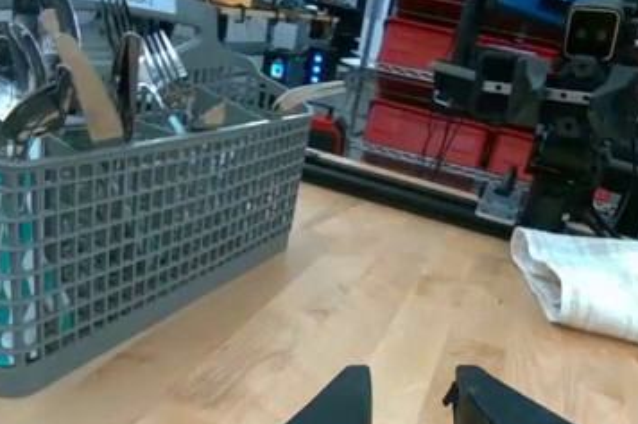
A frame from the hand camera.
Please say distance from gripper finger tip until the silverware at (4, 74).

0.305 meters.

